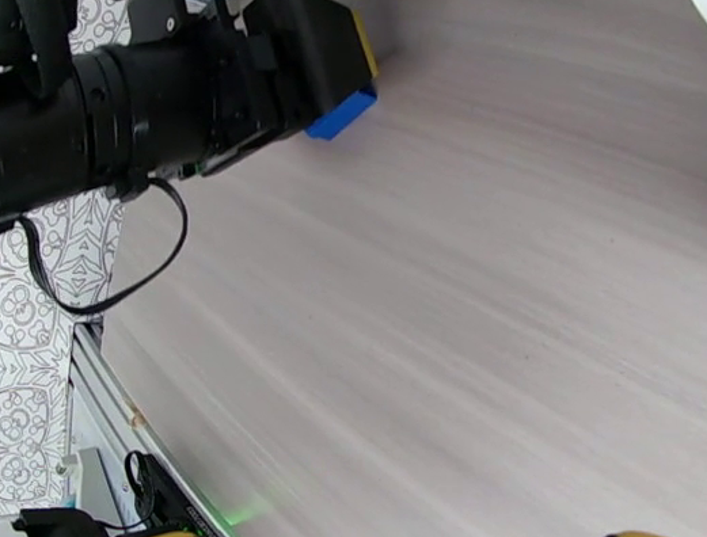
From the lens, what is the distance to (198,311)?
39.4 centimetres

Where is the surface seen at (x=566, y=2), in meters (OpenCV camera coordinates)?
(0.088, -0.115, 0.212)

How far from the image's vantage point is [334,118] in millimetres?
287

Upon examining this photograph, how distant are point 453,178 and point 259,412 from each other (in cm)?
18.7

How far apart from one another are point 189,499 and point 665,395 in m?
0.351

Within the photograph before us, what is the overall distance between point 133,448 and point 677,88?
49.0 cm

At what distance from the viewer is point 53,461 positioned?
2.035 ft

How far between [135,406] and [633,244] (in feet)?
1.401

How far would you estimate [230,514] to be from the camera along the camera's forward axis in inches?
14.37

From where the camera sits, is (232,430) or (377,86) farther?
(232,430)

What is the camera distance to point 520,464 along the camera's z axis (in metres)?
0.221

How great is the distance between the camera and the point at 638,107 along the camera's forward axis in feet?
0.629

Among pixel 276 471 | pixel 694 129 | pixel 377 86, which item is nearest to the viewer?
pixel 694 129

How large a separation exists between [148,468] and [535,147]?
38.0 cm

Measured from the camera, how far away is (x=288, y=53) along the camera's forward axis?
22.8 cm

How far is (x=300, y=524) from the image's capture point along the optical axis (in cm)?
31.4

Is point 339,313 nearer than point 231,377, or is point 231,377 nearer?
point 339,313

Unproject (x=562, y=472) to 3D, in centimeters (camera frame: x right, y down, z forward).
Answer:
(8.2, 8.1, 20.7)

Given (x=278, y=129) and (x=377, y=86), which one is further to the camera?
(x=377, y=86)

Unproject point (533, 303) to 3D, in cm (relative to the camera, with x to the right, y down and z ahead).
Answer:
(7.1, 1.4, 22.1)

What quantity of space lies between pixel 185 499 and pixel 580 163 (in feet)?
1.194

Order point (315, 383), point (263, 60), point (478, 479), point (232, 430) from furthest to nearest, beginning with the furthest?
point (232, 430) > point (315, 383) > point (478, 479) > point (263, 60)

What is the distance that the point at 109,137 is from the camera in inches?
7.58
